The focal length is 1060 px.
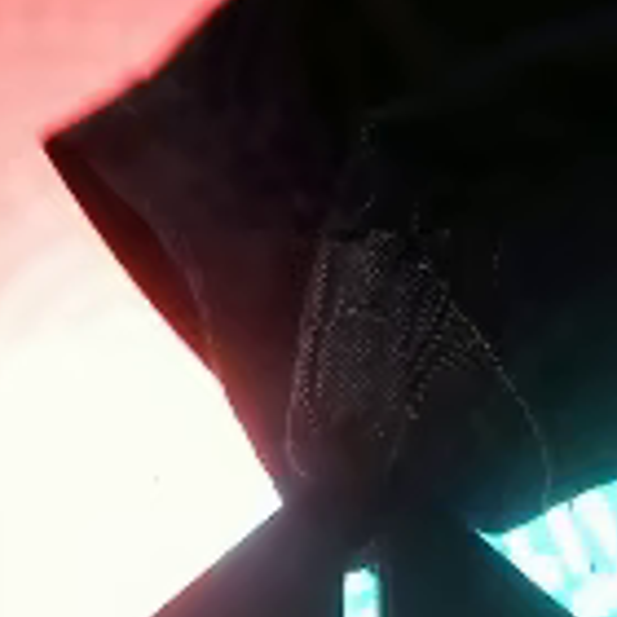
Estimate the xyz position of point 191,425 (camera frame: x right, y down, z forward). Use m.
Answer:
(-0.036, 0.036, 0.330)

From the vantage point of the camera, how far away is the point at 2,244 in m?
0.348

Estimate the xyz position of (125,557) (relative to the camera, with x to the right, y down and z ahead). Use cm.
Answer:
(-5.5, 7.6, 32.1)

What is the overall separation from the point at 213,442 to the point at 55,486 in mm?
51

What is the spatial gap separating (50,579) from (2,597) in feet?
0.050

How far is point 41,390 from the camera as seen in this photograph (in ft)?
1.100

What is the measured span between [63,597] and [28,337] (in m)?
0.082

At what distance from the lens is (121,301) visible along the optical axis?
341 millimetres

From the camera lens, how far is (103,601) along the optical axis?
12.54 inches

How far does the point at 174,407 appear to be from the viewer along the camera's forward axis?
332 millimetres

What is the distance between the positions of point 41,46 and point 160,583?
18.6cm

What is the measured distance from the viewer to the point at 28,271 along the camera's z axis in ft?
1.132

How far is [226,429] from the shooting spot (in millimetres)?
330

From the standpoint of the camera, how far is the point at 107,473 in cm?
32.8

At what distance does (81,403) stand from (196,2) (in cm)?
14.3

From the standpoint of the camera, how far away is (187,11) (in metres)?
0.366

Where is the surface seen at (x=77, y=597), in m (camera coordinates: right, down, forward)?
(-0.070, 0.087, 0.319)
